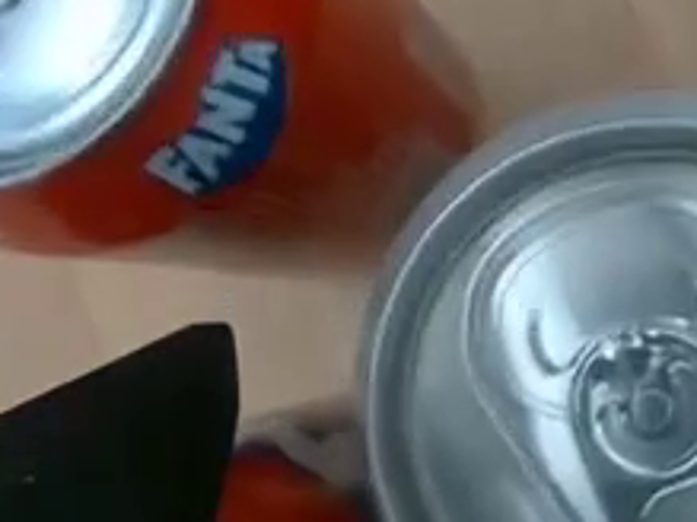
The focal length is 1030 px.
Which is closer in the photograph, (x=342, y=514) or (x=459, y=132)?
(x=342, y=514)

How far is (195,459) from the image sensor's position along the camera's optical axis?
0.331ft

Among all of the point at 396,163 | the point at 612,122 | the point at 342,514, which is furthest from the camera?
the point at 396,163

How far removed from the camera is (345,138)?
0.443ft

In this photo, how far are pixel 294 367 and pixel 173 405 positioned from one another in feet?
0.437

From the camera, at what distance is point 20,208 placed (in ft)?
0.366

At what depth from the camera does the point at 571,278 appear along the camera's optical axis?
0.090 meters

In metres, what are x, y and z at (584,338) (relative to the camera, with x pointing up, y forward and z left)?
(-0.007, 0.090, -0.021)

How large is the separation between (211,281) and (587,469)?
15.4 centimetres

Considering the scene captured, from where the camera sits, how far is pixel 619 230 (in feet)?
0.290

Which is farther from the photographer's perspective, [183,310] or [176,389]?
[183,310]

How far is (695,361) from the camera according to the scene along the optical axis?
8.7cm

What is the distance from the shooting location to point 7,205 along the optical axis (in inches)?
4.37

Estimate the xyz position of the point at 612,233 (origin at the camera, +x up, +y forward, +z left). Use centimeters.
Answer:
(0.2, 8.9, -2.3)

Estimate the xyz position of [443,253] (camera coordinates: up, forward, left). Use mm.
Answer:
(1, 93, -9)

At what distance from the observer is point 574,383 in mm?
90

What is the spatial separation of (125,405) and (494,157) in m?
0.038

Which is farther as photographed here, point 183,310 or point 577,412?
point 183,310

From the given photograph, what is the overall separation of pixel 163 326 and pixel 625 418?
0.162 metres

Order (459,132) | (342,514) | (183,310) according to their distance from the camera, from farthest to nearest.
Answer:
(183,310) > (459,132) > (342,514)

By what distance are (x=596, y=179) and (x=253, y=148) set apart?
4.3 centimetres

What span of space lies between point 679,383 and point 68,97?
66 mm

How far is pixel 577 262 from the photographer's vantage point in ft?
0.294
